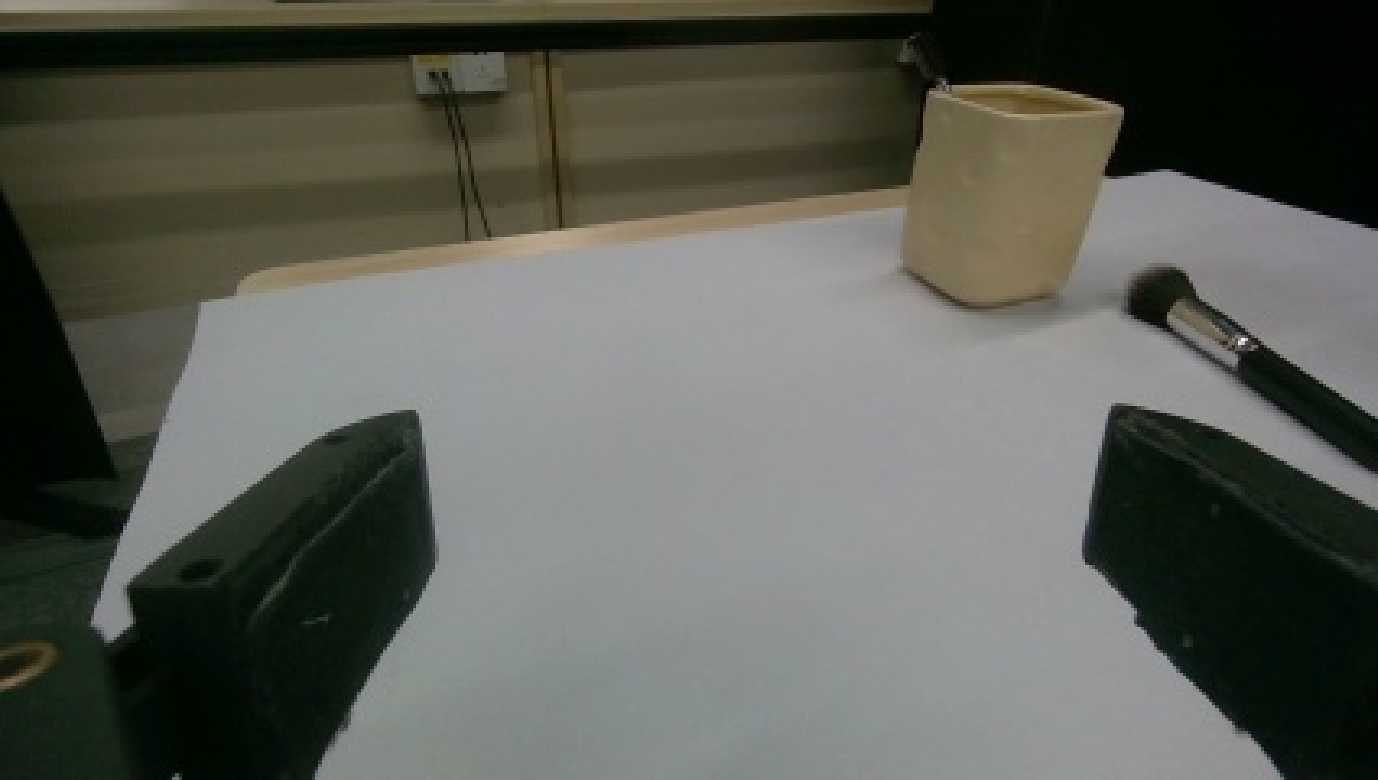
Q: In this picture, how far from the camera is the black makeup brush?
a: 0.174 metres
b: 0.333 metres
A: b
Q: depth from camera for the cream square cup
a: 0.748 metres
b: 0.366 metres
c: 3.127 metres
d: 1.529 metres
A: b
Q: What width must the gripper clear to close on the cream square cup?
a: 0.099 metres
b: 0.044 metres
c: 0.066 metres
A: a
